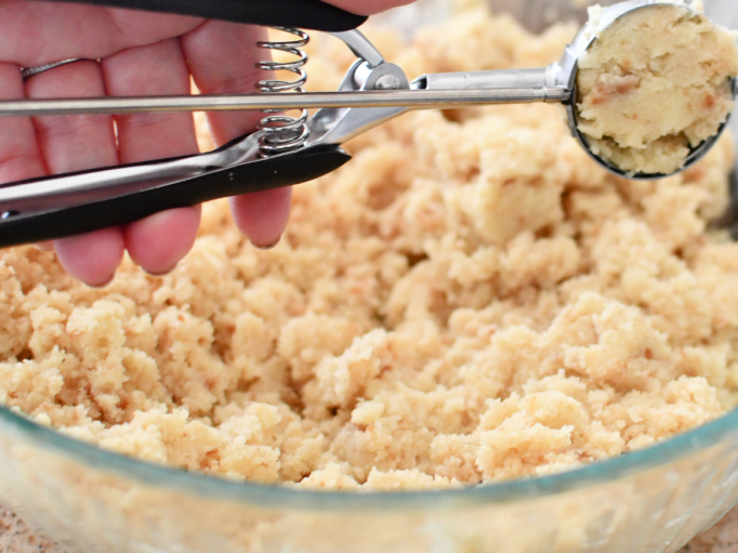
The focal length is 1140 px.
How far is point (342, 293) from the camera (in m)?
0.296
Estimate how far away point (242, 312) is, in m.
0.278
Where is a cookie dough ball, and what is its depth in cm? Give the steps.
Position in the image: (656, 87)
Opposite edges: (603, 157), (707, 18)
Span in the image = √((707 - 603)² + (157 - 18)²) = 174 px
True span ≈ 4.1 cm
Depth = focal length × true span / span in the image = 1140 × 4.1 / 174 = 26.9 cm
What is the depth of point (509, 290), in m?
0.298
